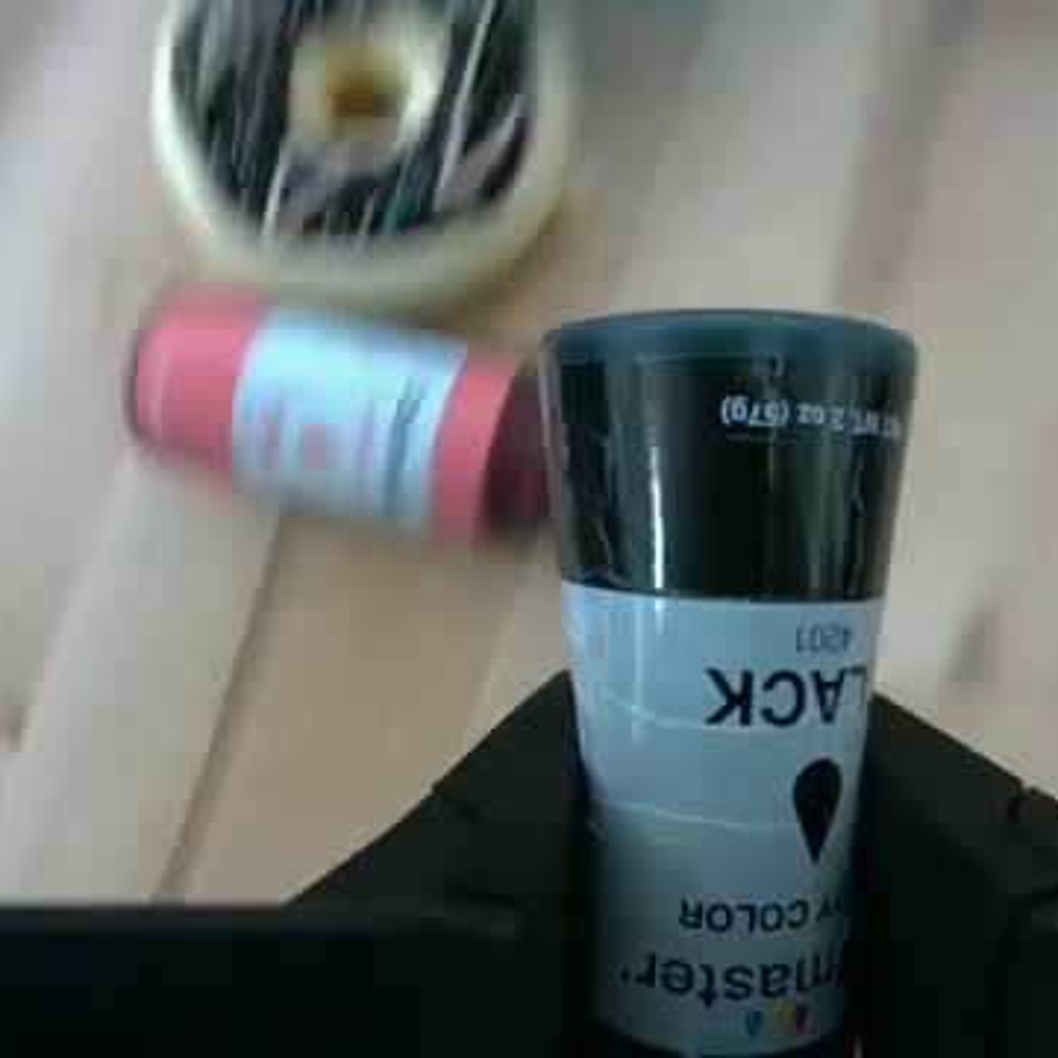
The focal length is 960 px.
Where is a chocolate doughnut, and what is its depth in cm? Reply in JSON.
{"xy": [365, 121], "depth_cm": 17.6}
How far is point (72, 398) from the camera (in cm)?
20.0
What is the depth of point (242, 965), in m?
0.04
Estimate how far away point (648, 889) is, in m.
0.07
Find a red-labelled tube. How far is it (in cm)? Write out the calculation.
Location: (339, 418)
Edge pixels: (320, 508), (364, 328)
Size in the image = √((364 - 320)² + (508 - 328)²) = 185 px
True size ≈ 3.3 cm
Distance from the camera = focal length × true size / size in the image = 960 × 3.3 / 185 = 17.1 cm
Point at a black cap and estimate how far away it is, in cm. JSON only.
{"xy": [727, 486], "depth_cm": 6.7}
